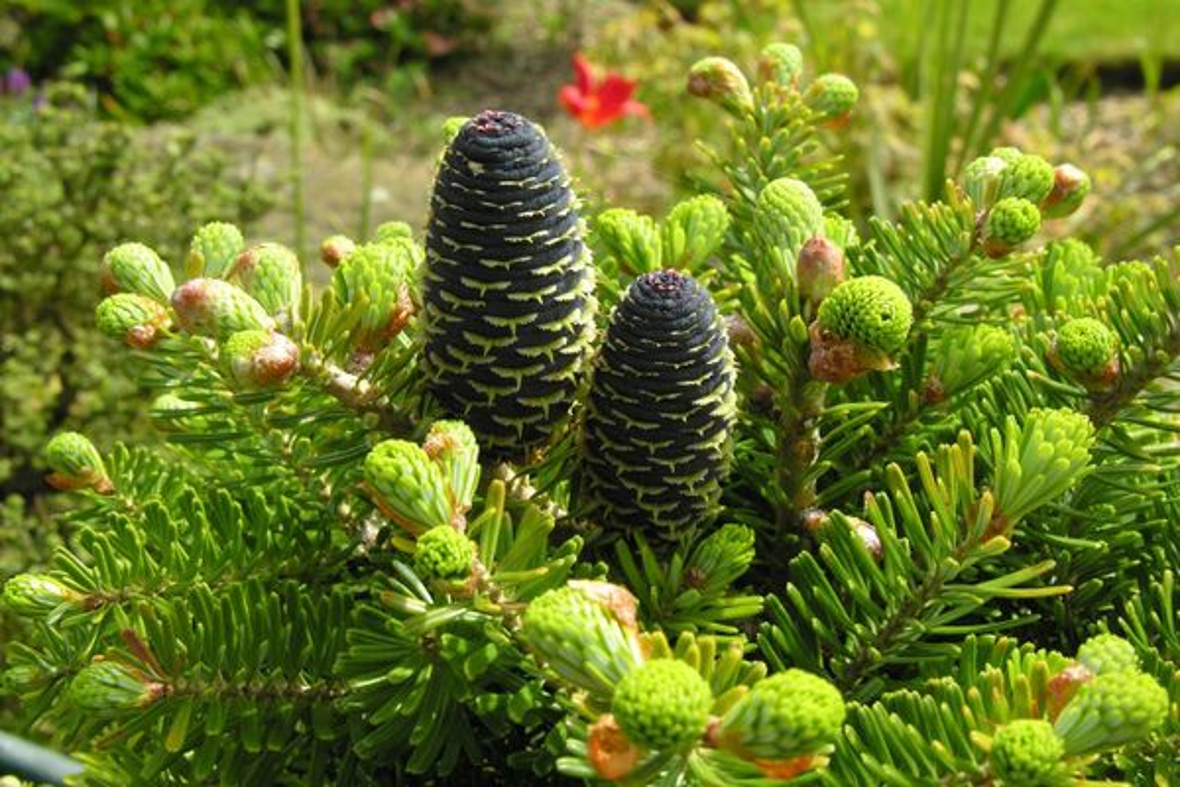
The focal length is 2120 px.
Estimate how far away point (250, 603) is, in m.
0.463
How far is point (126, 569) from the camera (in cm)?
47.0
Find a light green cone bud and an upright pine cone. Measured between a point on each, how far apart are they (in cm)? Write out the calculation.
Light green cone bud: pixel (785, 719), depth ≈ 36.4 cm
Upright pine cone: pixel (506, 284), depth ≈ 43.6 cm
Difference across the image ≈ 9.3 cm
Depth difference = 43.6 - 36.4 = 7.2 cm
Total distance = √(difference across the image² + depth difference²) = √(9.3² + 7.2²) = 11.8 cm
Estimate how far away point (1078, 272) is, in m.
0.532
